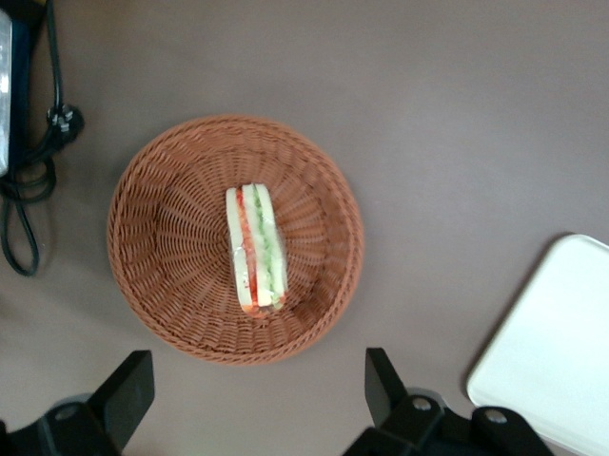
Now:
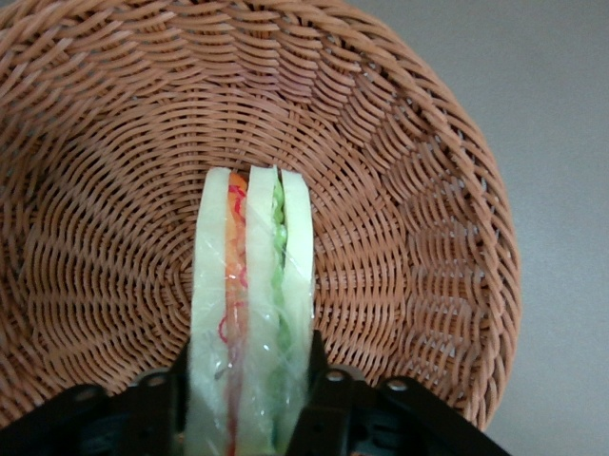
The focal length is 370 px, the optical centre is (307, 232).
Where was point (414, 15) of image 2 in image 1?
[303, 98]
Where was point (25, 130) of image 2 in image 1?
[151, 189]
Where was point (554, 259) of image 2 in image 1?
[396, 197]
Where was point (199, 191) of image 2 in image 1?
[224, 199]
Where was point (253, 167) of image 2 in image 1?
[243, 185]
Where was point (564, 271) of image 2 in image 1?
[403, 201]
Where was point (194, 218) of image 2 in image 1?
[225, 210]
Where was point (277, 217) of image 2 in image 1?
[257, 203]
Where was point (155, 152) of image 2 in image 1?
[202, 186]
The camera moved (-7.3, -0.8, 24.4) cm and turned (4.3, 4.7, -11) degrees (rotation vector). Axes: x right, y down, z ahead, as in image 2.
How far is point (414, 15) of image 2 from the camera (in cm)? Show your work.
In image 1: (303, 98)
Lens distortion: small
Without the rotation = (303, 98) rotated by (-4.3, -4.7, 11) degrees = (296, 127)
Disparity in x = 296 − 414 = -118 px
Pixels from centre = 296 − 307 = -11 px
Depth = (focal length × move right − pixels from centre × move ahead) / disparity = (370 × (-7.3) − (-11) × 24.4) / (-118) = (-2701 − (-268.4)) / (-118) = -2432.6 / (-118) = 20.6 cm
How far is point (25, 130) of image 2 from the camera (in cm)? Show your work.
In image 1: (151, 189)
Lens distortion: small
Without the rotation = (151, 189) rotated by (-4.3, -4.7, 11) degrees = (125, 183)
Disparity in x = 125 − 25 = 100 px
Pixels from centre = 125 − 307 = -182 px
Depth = (focal length × move right − pixels from centre × move ahead) / disparity = (370 × (-7.3) − (-182) × 24.4) / 100 = (-2701 − (-4440.8)) / 100 = 1739.8 / 100 = 17.4 cm
